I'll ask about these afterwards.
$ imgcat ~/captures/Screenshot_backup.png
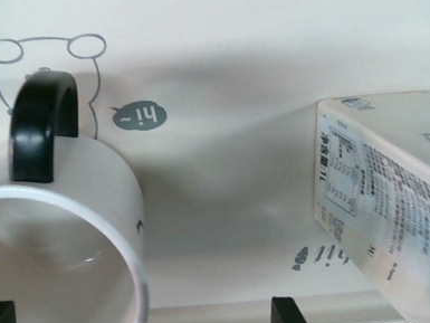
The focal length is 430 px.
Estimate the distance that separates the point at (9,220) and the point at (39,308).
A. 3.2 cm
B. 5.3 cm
B

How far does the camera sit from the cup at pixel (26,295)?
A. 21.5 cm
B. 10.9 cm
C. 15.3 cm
A

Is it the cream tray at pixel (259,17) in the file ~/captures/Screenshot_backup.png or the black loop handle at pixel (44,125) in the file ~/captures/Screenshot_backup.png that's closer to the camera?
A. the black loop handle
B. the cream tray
A

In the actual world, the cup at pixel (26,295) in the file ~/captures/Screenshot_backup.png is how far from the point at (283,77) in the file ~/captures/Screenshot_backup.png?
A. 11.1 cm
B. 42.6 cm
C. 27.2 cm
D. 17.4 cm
D

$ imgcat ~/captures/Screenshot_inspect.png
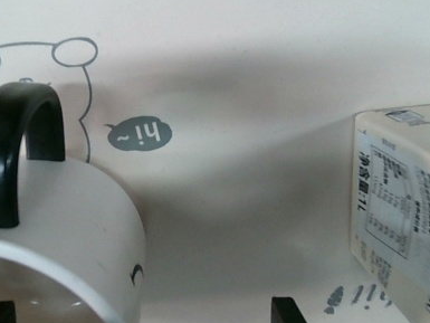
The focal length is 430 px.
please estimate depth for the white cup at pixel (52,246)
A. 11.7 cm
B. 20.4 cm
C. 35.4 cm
A

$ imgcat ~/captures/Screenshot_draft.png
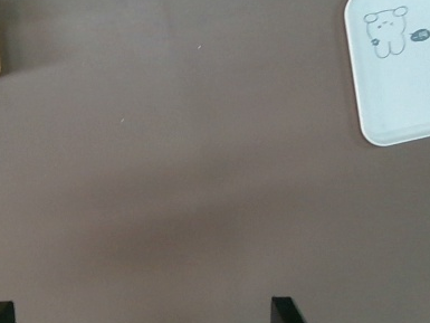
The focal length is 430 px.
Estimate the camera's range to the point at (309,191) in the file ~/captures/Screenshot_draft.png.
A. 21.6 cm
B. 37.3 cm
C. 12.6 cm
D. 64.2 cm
D

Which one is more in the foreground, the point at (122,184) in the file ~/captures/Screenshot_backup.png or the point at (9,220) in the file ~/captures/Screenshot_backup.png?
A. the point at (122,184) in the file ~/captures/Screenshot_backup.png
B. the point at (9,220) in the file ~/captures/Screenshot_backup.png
A

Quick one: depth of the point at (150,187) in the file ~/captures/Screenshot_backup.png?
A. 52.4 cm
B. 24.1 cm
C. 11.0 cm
B

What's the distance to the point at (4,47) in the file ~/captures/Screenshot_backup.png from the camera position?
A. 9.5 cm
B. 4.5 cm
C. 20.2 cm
C

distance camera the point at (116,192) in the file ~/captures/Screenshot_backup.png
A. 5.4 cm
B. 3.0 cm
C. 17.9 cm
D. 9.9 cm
C

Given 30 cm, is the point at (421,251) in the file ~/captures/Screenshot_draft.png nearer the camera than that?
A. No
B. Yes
A

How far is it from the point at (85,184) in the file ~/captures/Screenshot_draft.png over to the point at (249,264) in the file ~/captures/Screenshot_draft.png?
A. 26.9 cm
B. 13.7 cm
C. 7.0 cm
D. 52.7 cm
A

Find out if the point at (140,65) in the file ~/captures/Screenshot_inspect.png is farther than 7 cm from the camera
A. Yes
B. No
A

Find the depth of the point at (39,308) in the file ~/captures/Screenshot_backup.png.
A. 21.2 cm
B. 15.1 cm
A

